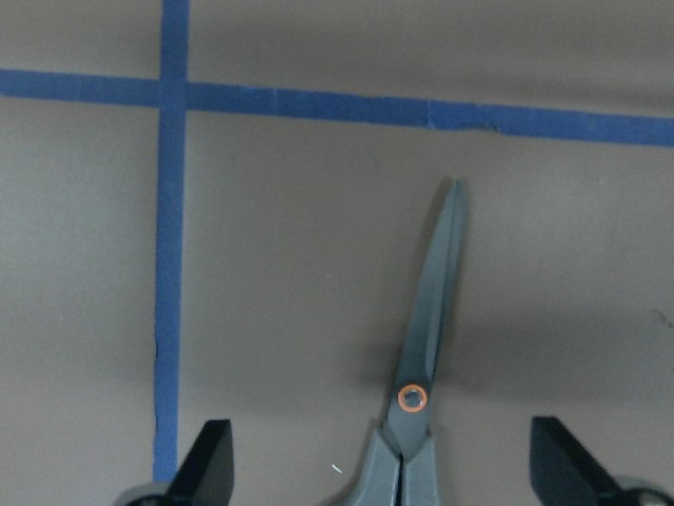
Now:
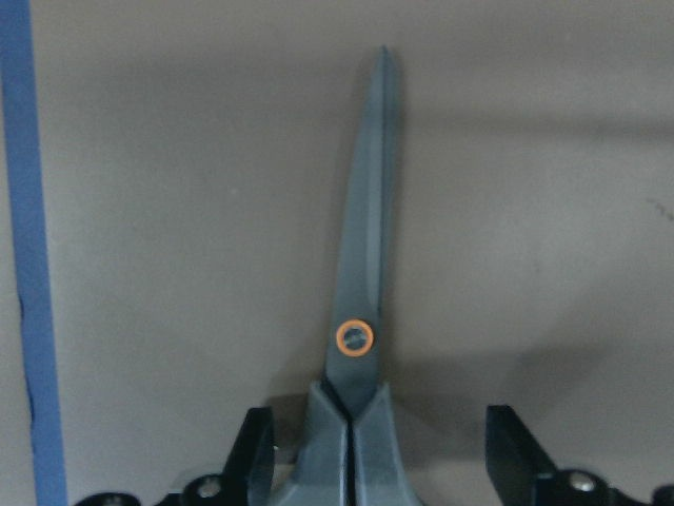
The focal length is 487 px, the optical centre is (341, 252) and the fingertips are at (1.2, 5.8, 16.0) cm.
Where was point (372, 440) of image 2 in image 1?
[418, 476]
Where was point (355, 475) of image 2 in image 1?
[402, 501]
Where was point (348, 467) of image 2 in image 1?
[397, 494]
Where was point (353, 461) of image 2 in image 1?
[401, 490]
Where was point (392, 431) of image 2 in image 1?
[434, 471]
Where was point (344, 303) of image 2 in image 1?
[407, 372]
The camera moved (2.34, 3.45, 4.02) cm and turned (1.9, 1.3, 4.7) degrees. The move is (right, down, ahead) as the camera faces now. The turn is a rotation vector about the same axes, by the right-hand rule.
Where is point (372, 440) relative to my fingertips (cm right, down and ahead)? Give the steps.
Match in image 1: (418, 476)
Lens distortion: small
With the camera's turn undone = (418, 476) rotated by (-1.9, -1.3, -4.7) degrees = (427, 488)
Shift in x = 427 - 372 = 55 px
Pixels from centre = 427 - 341 = 86 px
Depth = (focal length * move right - pixels from centre * move ahead) / shift = (487 * 2.34 - 86 * 4.02) / 55 = (1139.58 - 345.72) / 55 = 793.86 / 55 = 14.4 cm
Right of the camera = (x - centre x) * depth / focal length = (372 - 341) * 14.4 / 487 = 0.9 cm
Down from the camera = (y - centre y) * depth / focal length = (440 - 252) * 14.4 / 487 = 5.6 cm
From the fingertips = (right, down, depth) - fingertips = (0.9, 5.6, 14.4) - (1.2, 5.8, 16.0) = (-0.3, -0.2, -1.6) cm
Between the fingers? yes
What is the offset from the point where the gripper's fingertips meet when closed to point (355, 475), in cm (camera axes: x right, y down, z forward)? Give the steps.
Match in image 1: (402, 501)
Lens distortion: small
With the camera's turn undone = (402, 501) rotated by (-1.9, -1.3, -4.7) degrees = (413, 515)
Shift in x = 413 - 355 = 58 px
Pixels from centre = 413 - 341 = 72 px
Depth = (focal length * move right - pixels from centre * move ahead) / shift = (487 * 2.34 - 72 * 4.02) / 58 = (1139.58 - 289.44) / 58 = 850.14 / 58 = 14.7 cm
Right of the camera = (x - centre x) * depth / focal length = (355 - 341) * 14.7 / 487 = 0.4 cm
Down from the camera = (y - centre y) * depth / focal length = (475 - 252) * 14.7 / 487 = 6.7 cm
From the fingertips = (right, down, depth) - fingertips = (0.4, 6.7, 14.7) - (1.2, 5.8, 16.0) = (-0.8, 0.9, -1.3) cm
Between the fingers? yes
